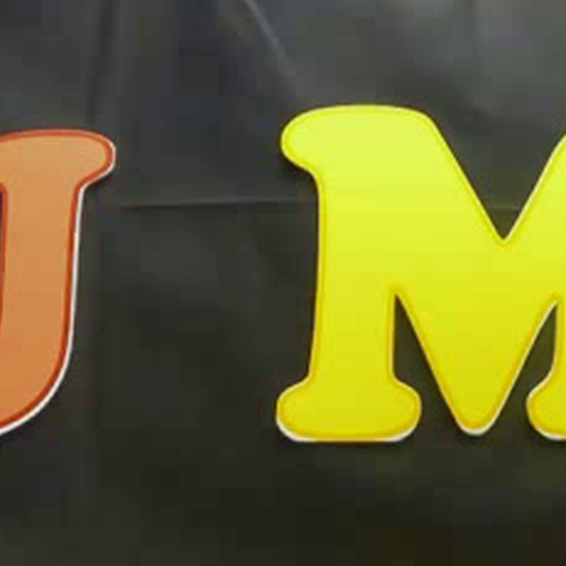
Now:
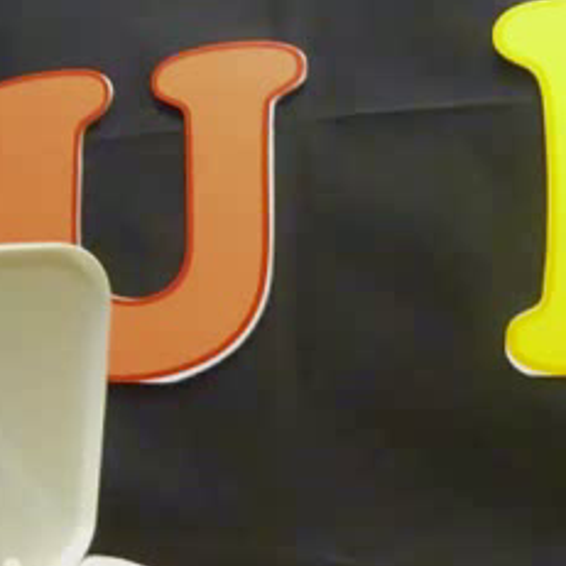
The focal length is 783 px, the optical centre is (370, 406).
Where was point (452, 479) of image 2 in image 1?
[227, 531]
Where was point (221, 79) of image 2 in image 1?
[38, 164]
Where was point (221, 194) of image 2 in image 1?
[30, 271]
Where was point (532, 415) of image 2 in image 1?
[299, 474]
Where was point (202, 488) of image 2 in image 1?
[0, 537]
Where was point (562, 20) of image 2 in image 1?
[342, 128]
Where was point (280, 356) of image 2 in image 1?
[75, 418]
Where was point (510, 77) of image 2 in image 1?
[293, 178]
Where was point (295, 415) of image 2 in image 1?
[87, 474]
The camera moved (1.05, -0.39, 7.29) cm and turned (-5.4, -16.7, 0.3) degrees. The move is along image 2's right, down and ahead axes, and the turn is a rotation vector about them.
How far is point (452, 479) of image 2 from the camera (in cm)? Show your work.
Match in image 1: (227, 531)
Lens distortion: too large to triangulate
Depth ≈ 55.1 cm
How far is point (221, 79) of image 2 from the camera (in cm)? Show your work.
Match in image 1: (38, 164)
Lens distortion: too large to triangulate
Depth ≈ 54.5 cm
